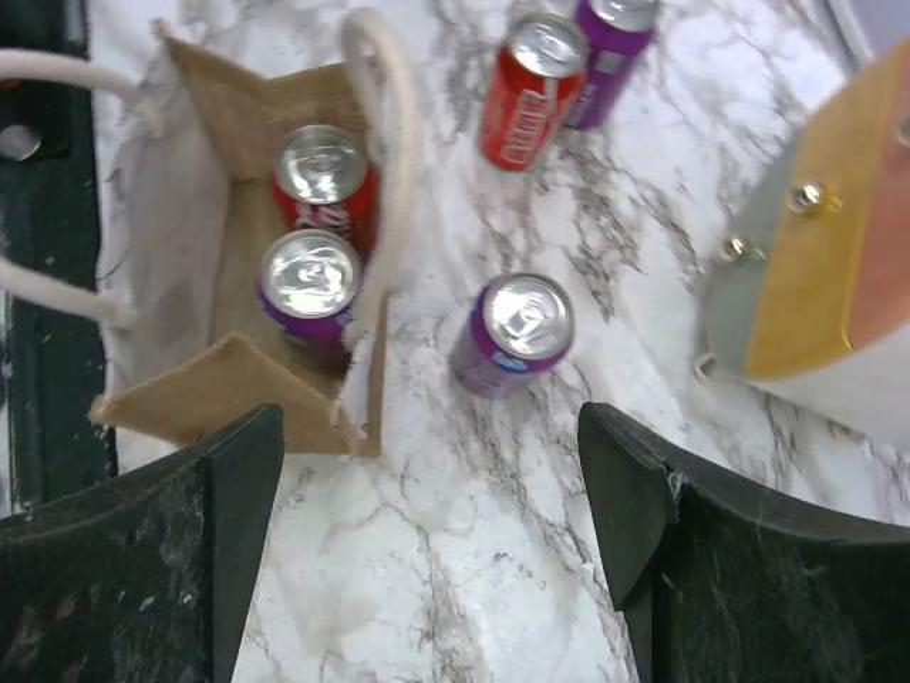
Prompt: Going 8 inches along the direction the fingers point: short of the loose purple can at [512, 335] still?
Response: no

Prompt: The loose purple can at [512, 335]: left or right of the hand? Use a full sentence.
Response: Relative to my fingers, the loose purple can at [512, 335] is on my right.

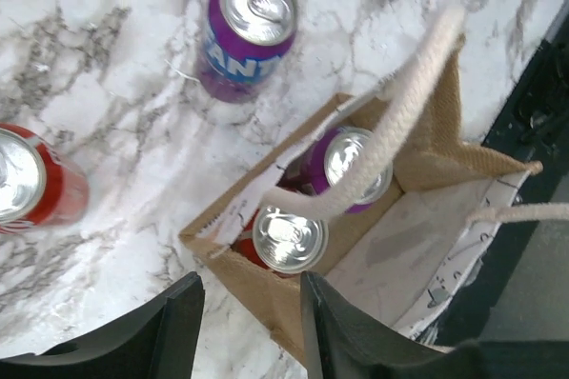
Prompt: Going 6 inches along the direction the fingers point: short of the red can at [290, 238] still?
Response: no

Prompt: The red can at [290, 238]: left or right of the hand? Use a full sentence.
Response: Relative to my fingers, the red can at [290, 238] is on my right.

